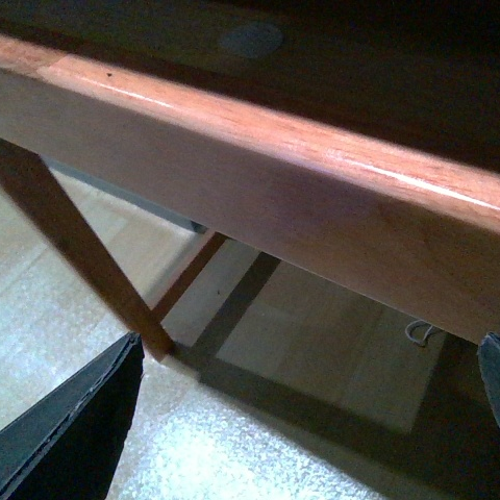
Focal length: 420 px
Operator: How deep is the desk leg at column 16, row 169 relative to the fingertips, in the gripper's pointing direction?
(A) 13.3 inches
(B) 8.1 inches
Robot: A
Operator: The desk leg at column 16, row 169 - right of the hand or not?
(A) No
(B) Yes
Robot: A
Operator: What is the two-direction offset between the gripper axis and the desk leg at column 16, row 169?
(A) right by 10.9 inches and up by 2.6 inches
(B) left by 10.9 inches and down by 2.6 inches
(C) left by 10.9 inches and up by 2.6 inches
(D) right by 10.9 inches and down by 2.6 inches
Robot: B
